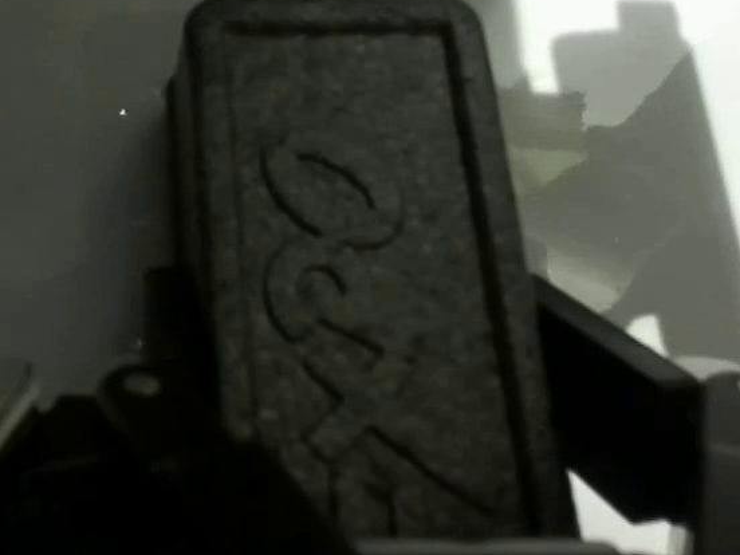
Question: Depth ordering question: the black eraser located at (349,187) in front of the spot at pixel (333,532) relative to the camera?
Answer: no

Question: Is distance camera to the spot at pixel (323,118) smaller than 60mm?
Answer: no

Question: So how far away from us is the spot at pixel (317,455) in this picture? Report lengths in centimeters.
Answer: 13.2cm

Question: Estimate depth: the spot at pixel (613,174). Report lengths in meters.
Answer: 0.202m

